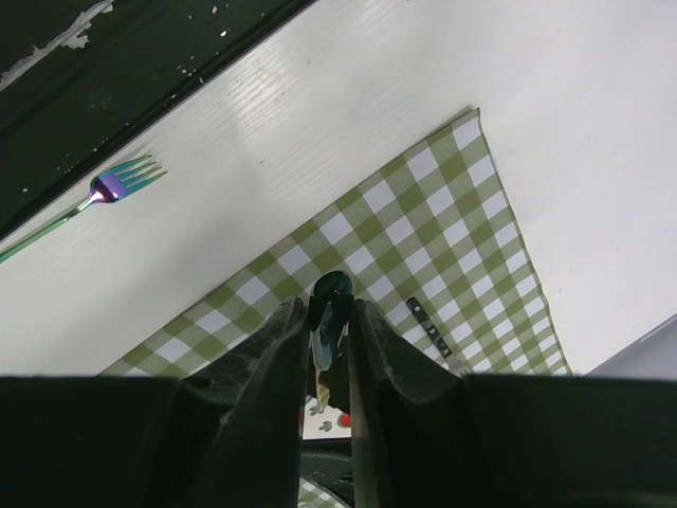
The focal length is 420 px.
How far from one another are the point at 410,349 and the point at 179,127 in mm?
276

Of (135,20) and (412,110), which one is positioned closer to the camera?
(135,20)

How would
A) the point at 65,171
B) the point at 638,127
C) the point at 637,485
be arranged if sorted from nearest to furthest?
the point at 637,485, the point at 65,171, the point at 638,127

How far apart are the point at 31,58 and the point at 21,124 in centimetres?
4.4

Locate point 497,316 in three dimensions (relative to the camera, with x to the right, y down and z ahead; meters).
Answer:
(0.210, 0.086, 0.537)

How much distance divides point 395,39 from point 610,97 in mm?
250

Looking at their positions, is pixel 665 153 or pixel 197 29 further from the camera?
pixel 665 153

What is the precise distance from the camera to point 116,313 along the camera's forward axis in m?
0.367

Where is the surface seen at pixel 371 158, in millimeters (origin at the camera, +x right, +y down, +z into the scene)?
(32, -82, 367)

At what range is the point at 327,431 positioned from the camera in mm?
536

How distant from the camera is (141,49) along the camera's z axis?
0.274 metres

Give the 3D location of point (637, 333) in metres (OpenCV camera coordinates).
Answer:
(0.499, 0.138, 0.679)

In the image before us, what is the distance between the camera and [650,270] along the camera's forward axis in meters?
0.597

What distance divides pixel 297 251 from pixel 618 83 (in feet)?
1.177

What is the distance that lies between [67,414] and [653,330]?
2.855ft

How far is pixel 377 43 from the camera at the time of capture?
0.319 meters

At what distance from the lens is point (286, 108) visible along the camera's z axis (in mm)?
323

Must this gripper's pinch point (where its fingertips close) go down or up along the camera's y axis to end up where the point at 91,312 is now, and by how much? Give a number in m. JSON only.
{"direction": "down", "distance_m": 0.035}

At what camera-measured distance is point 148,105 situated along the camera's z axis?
11.51 inches

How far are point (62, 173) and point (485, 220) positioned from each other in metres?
0.388

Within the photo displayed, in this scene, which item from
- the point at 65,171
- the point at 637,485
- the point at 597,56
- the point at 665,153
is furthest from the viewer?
the point at 665,153

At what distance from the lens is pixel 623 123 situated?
438mm

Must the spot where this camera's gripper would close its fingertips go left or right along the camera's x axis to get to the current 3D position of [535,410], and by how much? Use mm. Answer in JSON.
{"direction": "right", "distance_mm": 18}

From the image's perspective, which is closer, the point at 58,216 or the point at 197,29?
the point at 197,29

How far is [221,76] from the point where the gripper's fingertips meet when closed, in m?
0.221

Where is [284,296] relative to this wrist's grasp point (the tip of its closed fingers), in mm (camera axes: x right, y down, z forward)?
(-49, 27, 266)

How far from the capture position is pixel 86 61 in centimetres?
26.7
